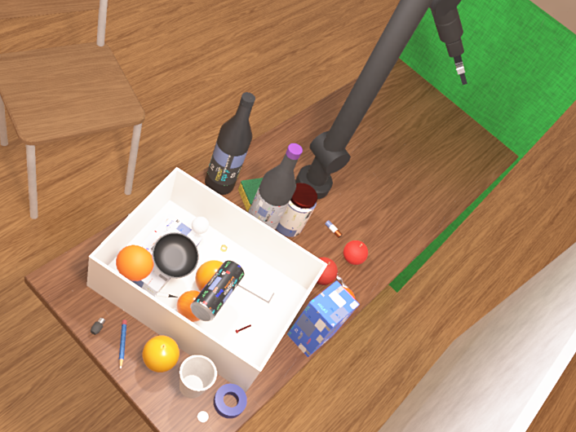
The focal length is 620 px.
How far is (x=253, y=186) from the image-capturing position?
1528 millimetres

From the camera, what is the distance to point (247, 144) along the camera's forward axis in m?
1.398

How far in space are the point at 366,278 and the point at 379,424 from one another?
1007 millimetres

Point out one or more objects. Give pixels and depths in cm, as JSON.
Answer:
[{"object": "cup", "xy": [197, 376], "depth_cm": 124.0}, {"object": "pencil", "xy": [122, 341], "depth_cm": 123.0}, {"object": "box", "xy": [322, 318], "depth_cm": 123.3}, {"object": "jar", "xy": [298, 210], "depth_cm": 142.4}]

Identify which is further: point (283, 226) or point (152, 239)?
point (283, 226)

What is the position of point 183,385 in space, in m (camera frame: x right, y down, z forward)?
(-0.197, 0.323, 1.164)

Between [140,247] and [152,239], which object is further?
[152,239]

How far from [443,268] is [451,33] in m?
1.584

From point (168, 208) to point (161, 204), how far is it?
31mm

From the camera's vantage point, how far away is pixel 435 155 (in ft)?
6.073

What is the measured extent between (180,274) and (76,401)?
1009mm

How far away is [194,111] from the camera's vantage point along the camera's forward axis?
2924 millimetres

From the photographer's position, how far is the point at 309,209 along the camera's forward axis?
1433 mm

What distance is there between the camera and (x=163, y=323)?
4.028 ft

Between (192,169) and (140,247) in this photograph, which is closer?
(140,247)

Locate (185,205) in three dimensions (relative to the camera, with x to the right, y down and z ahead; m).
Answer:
(-0.242, -0.024, 1.454)

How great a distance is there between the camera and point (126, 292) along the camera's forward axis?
1.216 metres

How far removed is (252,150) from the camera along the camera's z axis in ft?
5.397
